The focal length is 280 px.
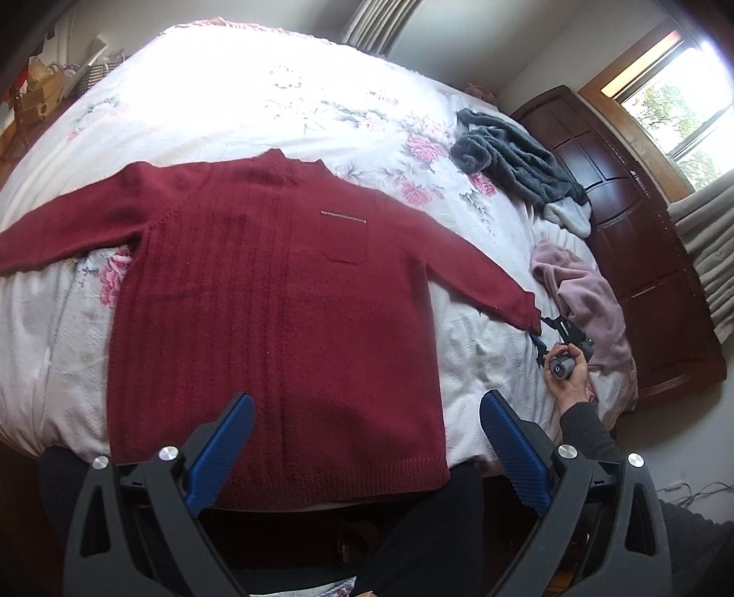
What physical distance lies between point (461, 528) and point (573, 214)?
1.078 meters

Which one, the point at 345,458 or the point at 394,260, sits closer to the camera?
the point at 345,458

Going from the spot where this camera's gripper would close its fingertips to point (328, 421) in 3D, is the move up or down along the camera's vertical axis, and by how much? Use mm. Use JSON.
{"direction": "down", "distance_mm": 101}

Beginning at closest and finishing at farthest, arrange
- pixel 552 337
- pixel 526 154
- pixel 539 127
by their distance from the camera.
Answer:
pixel 552 337 < pixel 526 154 < pixel 539 127

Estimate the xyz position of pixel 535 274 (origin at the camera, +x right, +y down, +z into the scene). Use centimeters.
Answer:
(47.7, -10.7, 69.1)

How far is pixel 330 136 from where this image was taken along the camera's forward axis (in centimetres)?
58.5

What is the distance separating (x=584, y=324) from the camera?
24.48 inches

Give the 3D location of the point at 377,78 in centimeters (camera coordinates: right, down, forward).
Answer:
(4.3, -93.2, 83.7)

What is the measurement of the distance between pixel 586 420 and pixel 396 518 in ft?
1.205

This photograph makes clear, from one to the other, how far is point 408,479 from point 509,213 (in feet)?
2.561

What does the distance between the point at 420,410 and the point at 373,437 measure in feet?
0.281

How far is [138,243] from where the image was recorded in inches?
11.35

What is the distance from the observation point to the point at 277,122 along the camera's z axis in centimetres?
53.8

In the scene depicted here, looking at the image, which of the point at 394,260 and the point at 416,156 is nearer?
the point at 394,260

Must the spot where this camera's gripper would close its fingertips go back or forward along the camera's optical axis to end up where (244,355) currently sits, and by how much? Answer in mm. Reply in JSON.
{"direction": "forward", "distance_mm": 186}

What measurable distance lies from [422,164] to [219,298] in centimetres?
60.6

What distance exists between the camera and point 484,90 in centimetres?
136.3

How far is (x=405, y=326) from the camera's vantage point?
17.20 inches

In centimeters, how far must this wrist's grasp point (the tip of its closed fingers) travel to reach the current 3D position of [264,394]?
22.4

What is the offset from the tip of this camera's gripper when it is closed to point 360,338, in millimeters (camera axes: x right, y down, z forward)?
(-9, 1, 268)

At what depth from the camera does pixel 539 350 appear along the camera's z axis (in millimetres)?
570

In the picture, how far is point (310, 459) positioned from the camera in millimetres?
306

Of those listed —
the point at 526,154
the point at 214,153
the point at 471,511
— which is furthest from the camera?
the point at 526,154

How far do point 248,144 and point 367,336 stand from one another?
455 millimetres

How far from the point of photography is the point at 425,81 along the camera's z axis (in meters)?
1.018

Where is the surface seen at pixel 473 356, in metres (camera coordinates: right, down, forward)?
(0.192, 0.079, 0.480)
